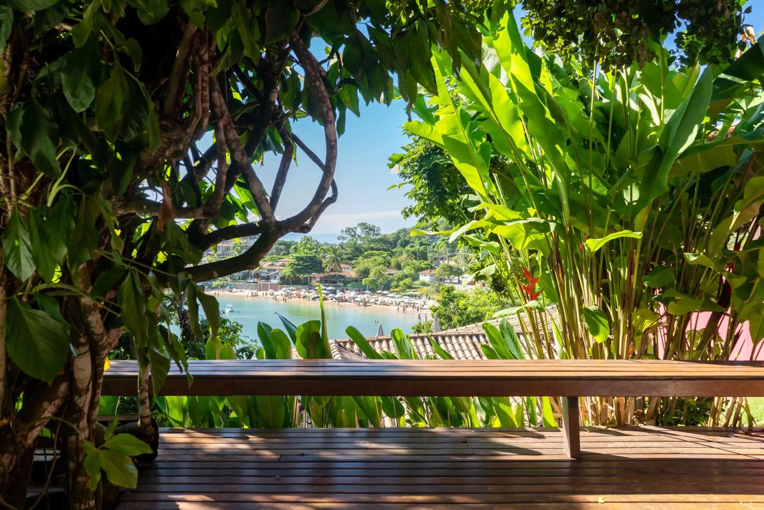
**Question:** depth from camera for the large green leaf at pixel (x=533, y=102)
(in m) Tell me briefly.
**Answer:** 3.35 meters.

